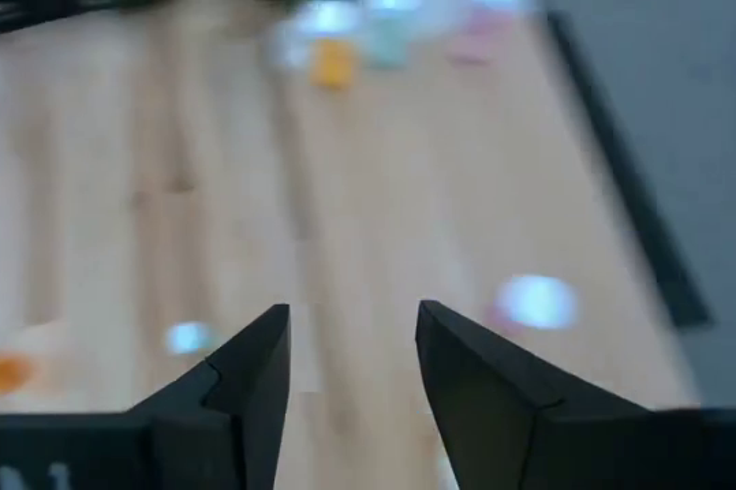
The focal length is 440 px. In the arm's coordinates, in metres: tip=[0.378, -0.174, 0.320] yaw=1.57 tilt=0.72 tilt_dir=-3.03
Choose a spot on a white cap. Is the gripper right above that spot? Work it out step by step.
White cap: at (535, 299)
Where the gripper would land: (354, 374)
Offset right in the picture ≈ 0.112 m
Offset up in the picture ≈ 0.044 m
Picture right, in the arm's axes = (cos(yaw), sin(yaw)) = (cos(1.57), sin(1.57)) = (0.001, 1.000)
Picture up, in the arm's axes = (-sin(yaw), cos(yaw)) = (-1.000, 0.001)
Move = offset right × picture right + offset up × picture up = 0.112 × (0.001, 1.000) + 0.044 × (-1.000, 0.001) = (-0.044, 0.112) m
Target = tip + move = (0.378, -0.174) + (-0.044, 0.112) = (0.334, -0.062) m
Length of the move = √((-0.044)² + 0.112²) = 0.120 m
Lined up (within 0.02 m)? 0.120 ≥ 0.02, so no
